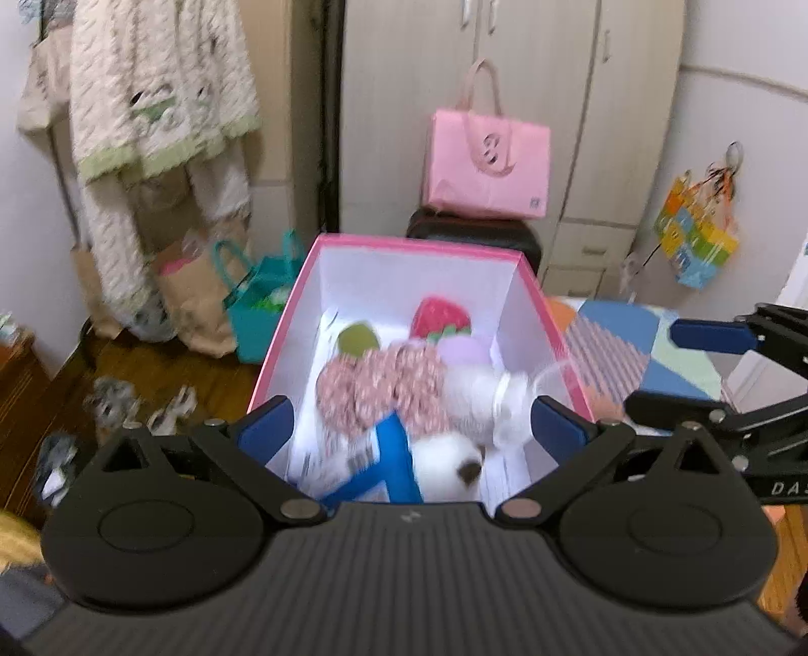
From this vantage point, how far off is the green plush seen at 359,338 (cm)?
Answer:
Depth: 35.2 cm.
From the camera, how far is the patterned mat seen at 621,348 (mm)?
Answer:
Maybe 423 mm.
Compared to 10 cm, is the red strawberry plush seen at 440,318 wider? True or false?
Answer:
false
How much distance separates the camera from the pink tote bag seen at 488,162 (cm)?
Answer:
I'd estimate 89.0 cm.
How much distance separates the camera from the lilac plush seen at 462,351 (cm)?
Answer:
I'd say 34.7 cm.
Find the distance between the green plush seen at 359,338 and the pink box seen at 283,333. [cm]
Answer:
It comes to 10.9 cm.
